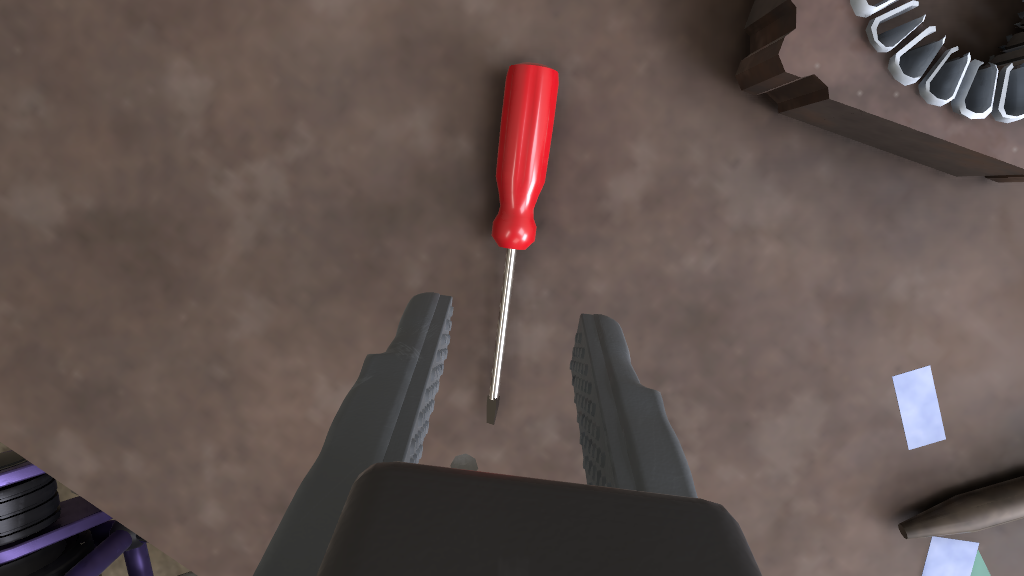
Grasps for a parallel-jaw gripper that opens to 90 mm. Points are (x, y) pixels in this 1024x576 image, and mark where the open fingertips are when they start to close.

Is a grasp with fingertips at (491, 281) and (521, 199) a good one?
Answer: No

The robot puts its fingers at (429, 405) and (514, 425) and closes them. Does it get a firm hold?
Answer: No

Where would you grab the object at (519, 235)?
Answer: [[462, 215], [567, 219]]

